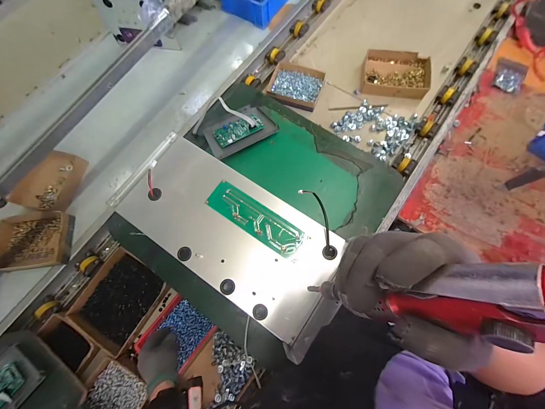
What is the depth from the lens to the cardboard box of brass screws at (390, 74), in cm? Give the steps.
Edges: (360, 74), (431, 74)
Physical size parallel to the image plane: about 24.2 cm
Size in pixels = 431 - 360 = 71 px
Focal length: about 250 px
Distance = focal length * physical size / size in pixels = 250 * 24.2 / 71 = 85.2 cm
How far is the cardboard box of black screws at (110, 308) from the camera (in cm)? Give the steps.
Edges: (145, 266), (91, 337)
Physical size parallel to the image plane: about 23.3 cm
Size in pixels = sqrt((145 - 91)^2 + (337 - 266)^2) = 89 px
Distance = focal length * physical size / size in pixels = 250 * 23.3 / 89 = 65.4 cm
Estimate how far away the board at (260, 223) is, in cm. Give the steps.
Edges: (213, 190), (298, 247)
Physical size parallel to the image plane: about 19.3 cm
Size in pixels = sqrt((298 - 213)^2 + (247 - 190)^2) = 102 px
Distance = focal length * physical size / size in pixels = 250 * 19.3 / 102 = 47.3 cm
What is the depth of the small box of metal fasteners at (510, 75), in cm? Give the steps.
Edges: (514, 61), (504, 92)
Physical size parallel to the image plane: about 10.1 cm
Size in pixels = sqrt((514 - 504)^2 + (92 - 61)^2) = 33 px
Distance = focal length * physical size / size in pixels = 250 * 10.1 / 33 = 76.5 cm
